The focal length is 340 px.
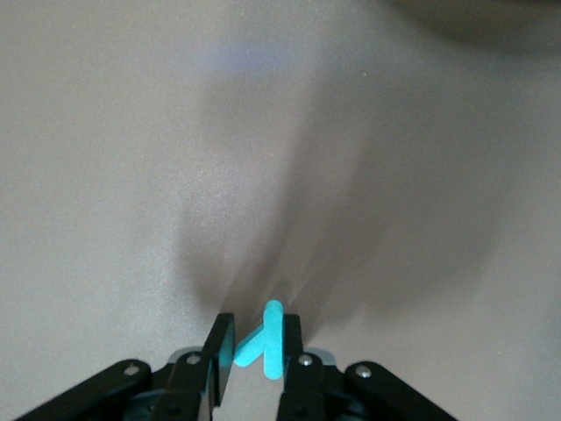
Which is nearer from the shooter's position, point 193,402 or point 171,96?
point 193,402

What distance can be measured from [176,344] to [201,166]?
0.085 m

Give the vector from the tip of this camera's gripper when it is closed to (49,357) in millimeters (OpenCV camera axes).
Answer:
(-103, 12, 1)

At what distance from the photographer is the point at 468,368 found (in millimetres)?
159

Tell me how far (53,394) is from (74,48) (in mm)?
164

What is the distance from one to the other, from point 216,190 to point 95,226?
0.058 m

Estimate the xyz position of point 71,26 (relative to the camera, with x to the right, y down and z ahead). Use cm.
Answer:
(-8.9, -7.8, 14.1)

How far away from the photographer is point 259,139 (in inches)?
5.74

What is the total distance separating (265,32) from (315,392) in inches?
5.27

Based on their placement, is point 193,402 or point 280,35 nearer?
point 193,402

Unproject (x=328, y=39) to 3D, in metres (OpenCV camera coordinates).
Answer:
(0.019, -0.071, 0.139)

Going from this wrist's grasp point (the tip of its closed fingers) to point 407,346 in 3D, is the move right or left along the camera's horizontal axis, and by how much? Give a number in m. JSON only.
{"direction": "right", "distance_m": 0.069}

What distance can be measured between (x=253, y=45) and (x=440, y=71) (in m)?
0.078

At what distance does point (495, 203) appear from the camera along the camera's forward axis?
5.78 inches

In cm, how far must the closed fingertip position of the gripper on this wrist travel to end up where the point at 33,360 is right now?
11.2

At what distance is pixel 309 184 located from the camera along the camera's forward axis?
5.83 inches

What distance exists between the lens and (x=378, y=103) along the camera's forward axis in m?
0.142

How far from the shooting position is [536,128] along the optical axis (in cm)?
14.1

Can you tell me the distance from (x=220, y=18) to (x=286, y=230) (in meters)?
0.093

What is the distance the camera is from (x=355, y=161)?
146 millimetres

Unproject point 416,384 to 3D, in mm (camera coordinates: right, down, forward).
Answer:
(64, 83, 161)

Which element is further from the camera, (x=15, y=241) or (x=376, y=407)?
(x=15, y=241)

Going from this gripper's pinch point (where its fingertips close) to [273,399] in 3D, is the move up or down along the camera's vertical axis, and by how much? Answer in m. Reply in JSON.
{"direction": "down", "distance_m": 0.032}

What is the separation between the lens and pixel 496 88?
0.457ft

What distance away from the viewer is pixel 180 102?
14.4cm
